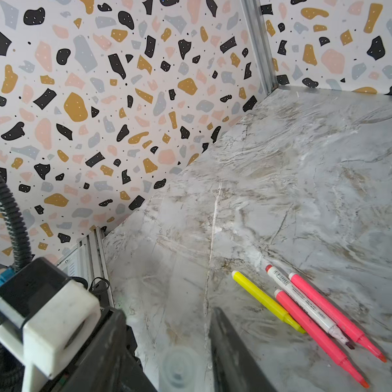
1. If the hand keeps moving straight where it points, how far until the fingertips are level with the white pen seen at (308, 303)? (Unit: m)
0.141 metres.
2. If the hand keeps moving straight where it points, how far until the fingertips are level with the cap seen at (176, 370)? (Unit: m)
0.131 metres.
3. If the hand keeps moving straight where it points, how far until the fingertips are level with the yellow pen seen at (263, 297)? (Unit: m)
0.170 metres.
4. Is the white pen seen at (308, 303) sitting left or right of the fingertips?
Right.
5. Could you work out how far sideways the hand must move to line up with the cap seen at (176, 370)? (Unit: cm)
1.6 centimetres to the right.
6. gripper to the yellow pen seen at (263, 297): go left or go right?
Right.
